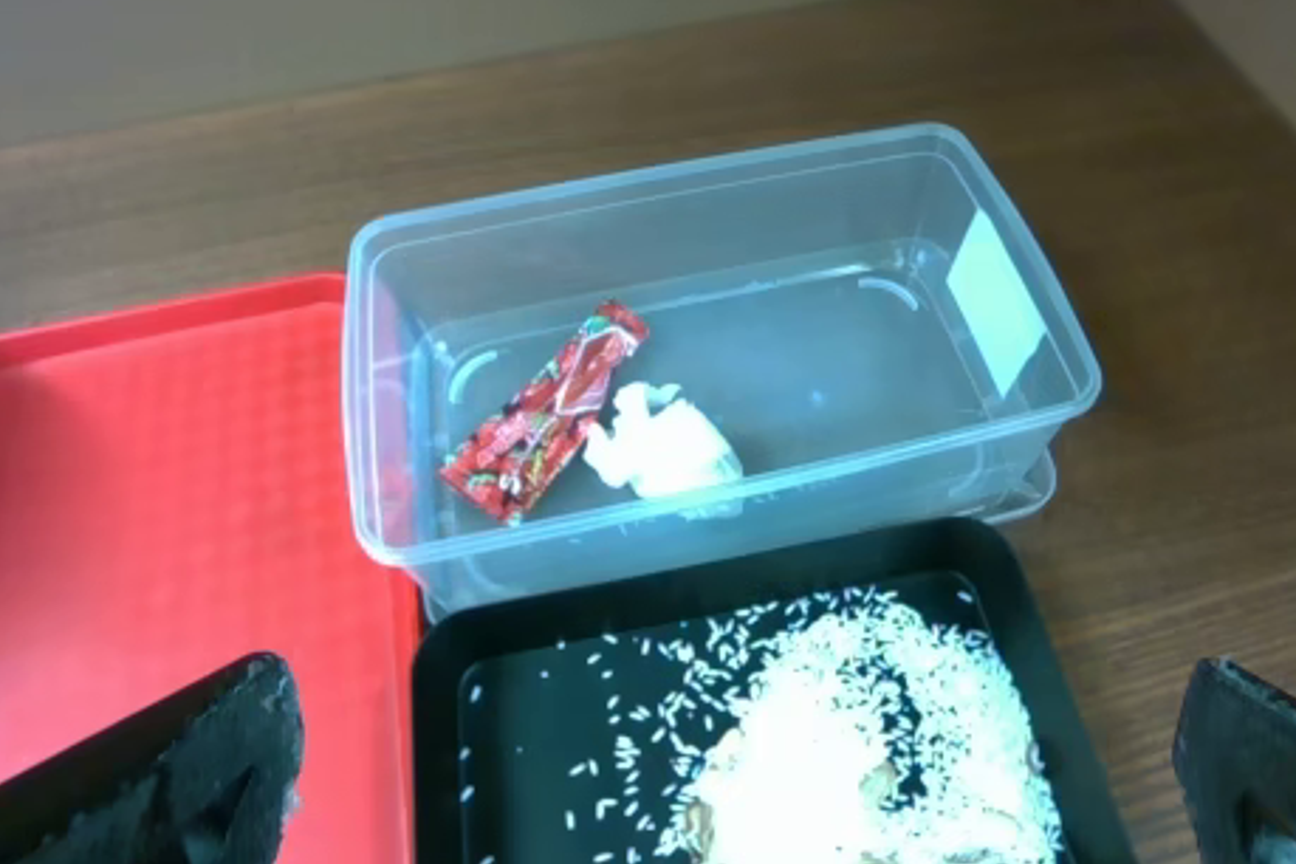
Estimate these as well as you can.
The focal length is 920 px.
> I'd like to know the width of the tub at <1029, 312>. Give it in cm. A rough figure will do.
Something like 19 cm.
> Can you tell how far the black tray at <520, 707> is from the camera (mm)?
It's about 407 mm away.
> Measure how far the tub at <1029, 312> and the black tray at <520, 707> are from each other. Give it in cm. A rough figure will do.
That's roughly 30 cm.
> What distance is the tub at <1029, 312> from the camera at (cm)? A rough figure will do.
I'd estimate 43 cm.
